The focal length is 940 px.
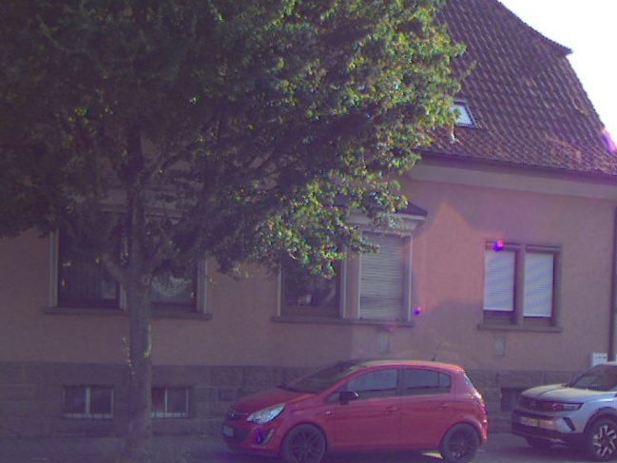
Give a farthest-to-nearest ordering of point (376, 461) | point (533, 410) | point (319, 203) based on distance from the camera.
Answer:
point (533, 410) > point (319, 203) > point (376, 461)

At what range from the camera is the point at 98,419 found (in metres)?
14.8

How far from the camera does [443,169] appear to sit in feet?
58.1

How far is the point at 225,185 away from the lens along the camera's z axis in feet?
41.6

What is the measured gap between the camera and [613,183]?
1892 centimetres

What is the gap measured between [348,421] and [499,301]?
641cm

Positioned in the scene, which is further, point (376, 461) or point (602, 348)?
point (602, 348)

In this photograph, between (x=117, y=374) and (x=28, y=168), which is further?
(x=117, y=374)

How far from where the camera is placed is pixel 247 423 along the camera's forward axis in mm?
12660

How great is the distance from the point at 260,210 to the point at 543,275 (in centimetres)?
752

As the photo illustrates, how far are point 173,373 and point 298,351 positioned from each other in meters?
2.26

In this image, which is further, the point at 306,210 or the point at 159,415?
the point at 159,415

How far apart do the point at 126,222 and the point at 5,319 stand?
355cm

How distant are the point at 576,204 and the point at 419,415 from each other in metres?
7.33

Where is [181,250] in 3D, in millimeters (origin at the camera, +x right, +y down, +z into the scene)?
(-1696, 260, 12609)

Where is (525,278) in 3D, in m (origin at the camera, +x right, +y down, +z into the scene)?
(4.29, 0.90, 18.51)

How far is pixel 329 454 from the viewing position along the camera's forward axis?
13.3 meters

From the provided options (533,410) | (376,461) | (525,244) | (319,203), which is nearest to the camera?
(376,461)

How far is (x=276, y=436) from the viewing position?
12541 mm

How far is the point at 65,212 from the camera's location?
1238cm

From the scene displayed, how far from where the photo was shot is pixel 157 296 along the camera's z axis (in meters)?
15.5

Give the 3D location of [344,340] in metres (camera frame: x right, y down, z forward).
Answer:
(0.65, 1.87, 16.50)

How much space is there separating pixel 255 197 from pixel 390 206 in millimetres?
4179
